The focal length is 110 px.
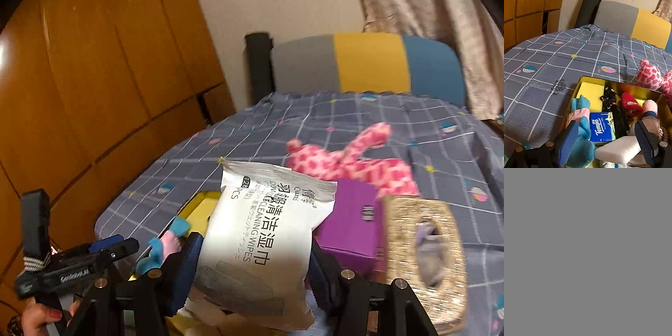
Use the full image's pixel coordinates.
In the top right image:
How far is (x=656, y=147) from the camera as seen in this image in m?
0.060

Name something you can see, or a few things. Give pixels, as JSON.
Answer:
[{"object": "gold rectangular tin", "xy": [666, 99]}]

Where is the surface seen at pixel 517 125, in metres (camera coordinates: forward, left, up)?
(0.223, 0.183, -0.097)

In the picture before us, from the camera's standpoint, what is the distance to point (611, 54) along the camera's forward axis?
570 mm

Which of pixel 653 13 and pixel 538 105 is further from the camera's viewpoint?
pixel 653 13

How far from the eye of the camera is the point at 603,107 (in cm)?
27.2

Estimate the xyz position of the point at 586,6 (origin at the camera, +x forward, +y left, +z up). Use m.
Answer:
(0.953, 0.055, 0.811)

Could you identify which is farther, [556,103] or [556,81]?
[556,81]

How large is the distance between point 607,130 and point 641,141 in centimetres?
13.8

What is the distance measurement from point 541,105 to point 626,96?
24.8cm

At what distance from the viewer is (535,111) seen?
10.49 inches

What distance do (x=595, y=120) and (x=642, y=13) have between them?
3.581ft

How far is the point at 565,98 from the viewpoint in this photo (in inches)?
12.47

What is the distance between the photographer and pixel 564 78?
1.258 ft

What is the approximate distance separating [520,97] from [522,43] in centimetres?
44.6

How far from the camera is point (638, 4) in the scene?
3.015 ft

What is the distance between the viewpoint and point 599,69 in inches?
17.76

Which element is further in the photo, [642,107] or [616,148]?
[642,107]
